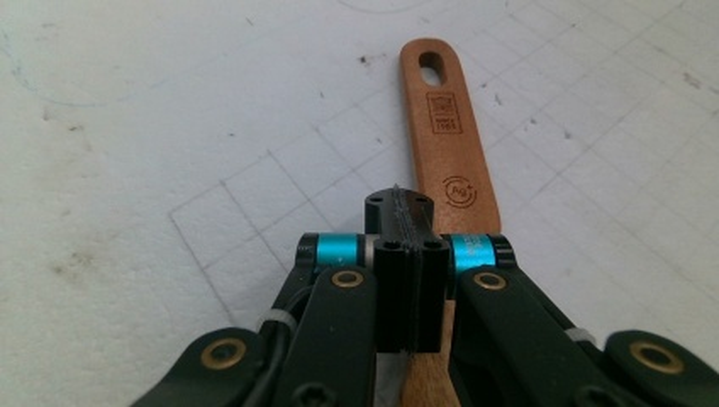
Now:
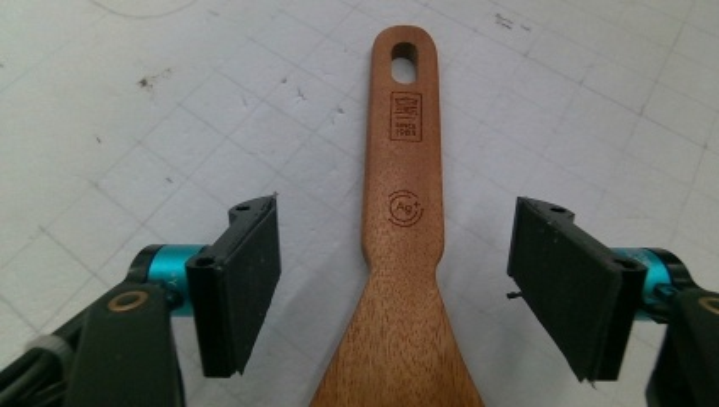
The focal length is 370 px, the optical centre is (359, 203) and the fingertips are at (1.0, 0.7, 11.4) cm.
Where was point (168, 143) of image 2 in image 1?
[380, 111]
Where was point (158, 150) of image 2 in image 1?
[371, 114]
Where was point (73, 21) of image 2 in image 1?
[310, 3]
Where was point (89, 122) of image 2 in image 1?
[315, 80]
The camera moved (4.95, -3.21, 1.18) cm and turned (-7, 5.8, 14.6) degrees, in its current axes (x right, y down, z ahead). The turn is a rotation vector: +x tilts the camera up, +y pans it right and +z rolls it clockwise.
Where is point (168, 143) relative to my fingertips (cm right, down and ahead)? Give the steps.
In image 1: (380, 111)
Lens distortion: small
With the camera's turn undone = (380, 111) rotated by (7, -5.8, -14.6) degrees = (312, 64)
Disparity in x = 312 - 168 = 144 px
Pixels from centre = 312 - 359 = -47 px
Depth = (focal length * move right - pixels from centre * move ahead) / disparity = (370 * 4.95 - (-47) * 1.18) / 144 = (1831.5 - (-55.46)) / 144 = 1886.96 / 144 = 13.1 cm
Right of the camera = (x - centre x) * depth / focal length = (168 - 359) * 13.1 / 370 = -6.8 cm
Down from the camera = (y - centre y) * depth / focal length = (143 - 203) * 13.1 / 370 = -2.1 cm
Offset = (right, down, depth) - fingertips = (-6.8, -2.1, 13.1) - (1.0, 0.7, 11.4) = (-7.8, -2.8, 1.7) cm
Is that point where the fingertips would close? no
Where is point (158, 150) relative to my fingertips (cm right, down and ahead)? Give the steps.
In image 1: (371, 114)
Lens distortion: small
With the camera's turn undone = (371, 114) rotated by (7, -5.8, -14.6) degrees = (304, 69)
Disparity in x = 304 - 158 = 146 px
Pixels from centre = 304 - 359 = -55 px
Depth = (focal length * move right - pixels from centre * move ahead) / disparity = (370 * 4.95 - (-55) * 1.18) / 146 = (1831.5 - (-64.9)) / 146 = 1896.4 / 146 = 13.0 cm
Right of the camera = (x - centre x) * depth / focal length = (158 - 359) * 13.0 / 370 = -7.1 cm
Down from the camera = (y - centre y) * depth / focal length = (150 - 203) * 13.0 / 370 = -1.9 cm
Offset = (right, down, depth) - fingertips = (-7.1, -1.9, 13.0) - (1.0, 0.7, 11.4) = (-8.1, -2.6, 1.6) cm
Is that point where the fingertips would close? no
